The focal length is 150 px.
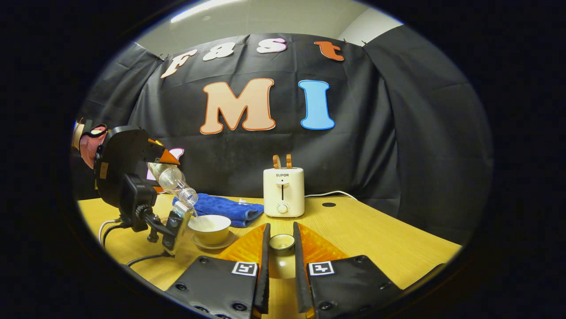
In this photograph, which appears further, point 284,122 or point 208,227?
point 284,122

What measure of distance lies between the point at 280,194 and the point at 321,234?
0.617ft

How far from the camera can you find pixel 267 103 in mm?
672

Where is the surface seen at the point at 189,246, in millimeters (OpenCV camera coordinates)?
(-209, 210, 212)

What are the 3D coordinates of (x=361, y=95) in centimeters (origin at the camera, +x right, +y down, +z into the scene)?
(44.0, -43.4, 62.8)

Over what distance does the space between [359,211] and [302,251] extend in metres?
0.451

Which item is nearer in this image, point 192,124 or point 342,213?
point 342,213

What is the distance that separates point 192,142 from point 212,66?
60.8 centimetres

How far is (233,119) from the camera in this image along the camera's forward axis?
2.191ft

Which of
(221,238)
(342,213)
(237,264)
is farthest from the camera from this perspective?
(342,213)

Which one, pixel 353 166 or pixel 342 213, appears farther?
pixel 353 166

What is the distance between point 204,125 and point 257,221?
616mm

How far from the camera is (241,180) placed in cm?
72.7

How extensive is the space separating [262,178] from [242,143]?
0.229 metres

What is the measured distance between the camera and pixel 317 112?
672mm

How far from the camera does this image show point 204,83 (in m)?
0.650

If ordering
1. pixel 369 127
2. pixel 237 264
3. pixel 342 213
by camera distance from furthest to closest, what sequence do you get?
pixel 369 127, pixel 342 213, pixel 237 264

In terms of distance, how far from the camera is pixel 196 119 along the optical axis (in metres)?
0.663

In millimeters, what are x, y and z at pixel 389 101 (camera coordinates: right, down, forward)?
(598, -397, 559)

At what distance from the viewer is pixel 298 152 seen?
2.285 ft

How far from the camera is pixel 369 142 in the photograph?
2.045 ft

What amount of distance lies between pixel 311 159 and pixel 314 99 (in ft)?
1.188

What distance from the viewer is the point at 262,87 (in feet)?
2.186
